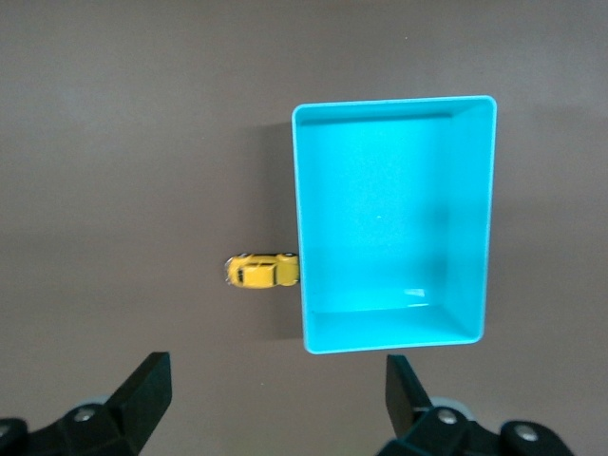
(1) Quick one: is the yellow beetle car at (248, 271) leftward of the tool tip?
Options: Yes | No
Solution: Yes
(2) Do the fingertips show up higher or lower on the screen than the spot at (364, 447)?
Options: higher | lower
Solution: higher
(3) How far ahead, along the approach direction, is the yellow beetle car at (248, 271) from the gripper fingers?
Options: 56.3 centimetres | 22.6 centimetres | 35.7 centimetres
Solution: 35.7 centimetres
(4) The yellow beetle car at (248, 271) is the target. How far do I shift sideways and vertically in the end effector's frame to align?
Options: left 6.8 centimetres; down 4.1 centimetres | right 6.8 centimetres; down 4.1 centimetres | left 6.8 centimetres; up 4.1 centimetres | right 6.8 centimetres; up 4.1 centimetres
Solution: left 6.8 centimetres; down 4.1 centimetres
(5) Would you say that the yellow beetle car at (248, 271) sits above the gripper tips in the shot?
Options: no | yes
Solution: yes
